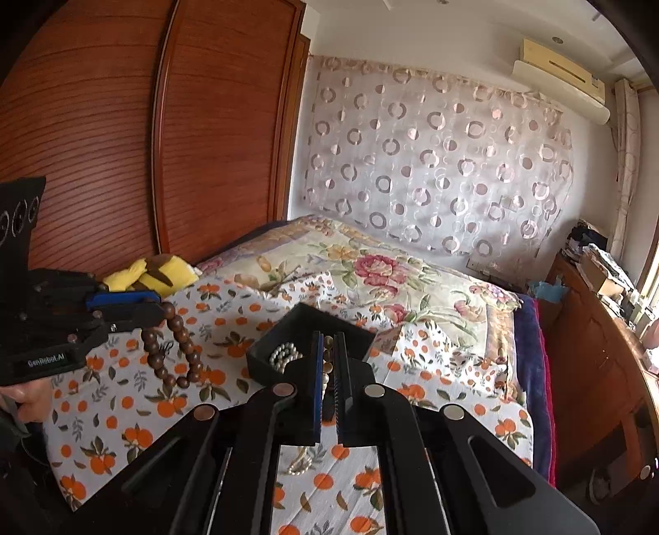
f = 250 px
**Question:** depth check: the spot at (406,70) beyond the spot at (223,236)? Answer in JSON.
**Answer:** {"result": true}

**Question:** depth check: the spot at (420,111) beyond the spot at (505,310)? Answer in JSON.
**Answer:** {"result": true}

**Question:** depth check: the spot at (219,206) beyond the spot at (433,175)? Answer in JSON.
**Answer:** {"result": false}

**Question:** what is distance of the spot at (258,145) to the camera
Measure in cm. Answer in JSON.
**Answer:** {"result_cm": 111.2}

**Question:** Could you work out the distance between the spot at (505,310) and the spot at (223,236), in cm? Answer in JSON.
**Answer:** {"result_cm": 144.0}

